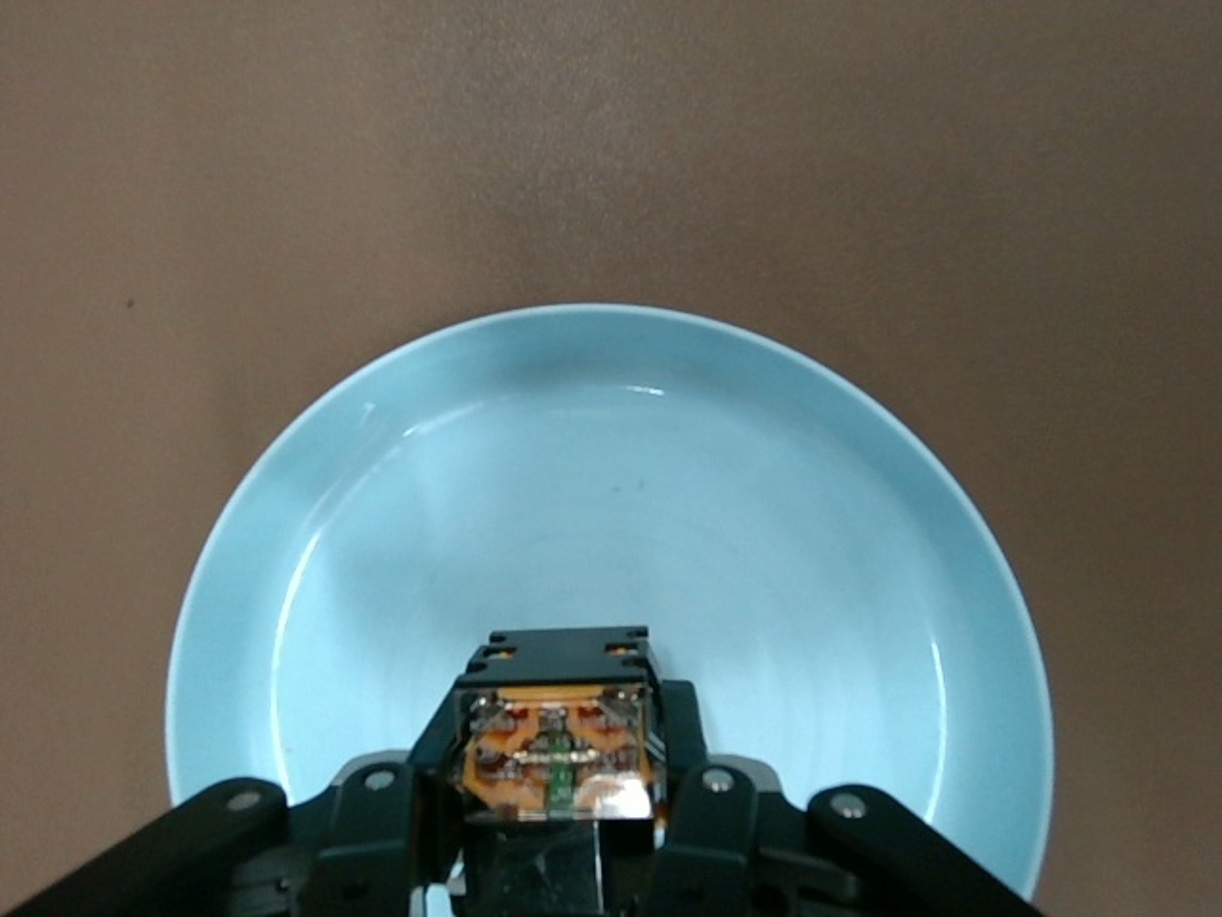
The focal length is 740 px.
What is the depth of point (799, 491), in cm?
16.1
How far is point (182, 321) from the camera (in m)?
0.18
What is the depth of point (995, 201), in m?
0.16
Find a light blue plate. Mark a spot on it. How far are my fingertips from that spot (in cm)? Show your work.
Where the fingertips would meet: at (570, 746), depth ≈ 16.4 cm
Light blue plate: at (558, 467), depth ≈ 16.5 cm
Ahead = object depth - fingertip depth = 16.5 - 16.4 = 0.1 cm
Right of the fingertips ≈ -0.3 cm
Down from the fingertips ≈ -6.2 cm
Distance = sqrt(ahead^2 + right^2 + down^2) = sqrt(0.1^2 + (-0.3)^2 + (-6.2)^2) = 6.2 cm
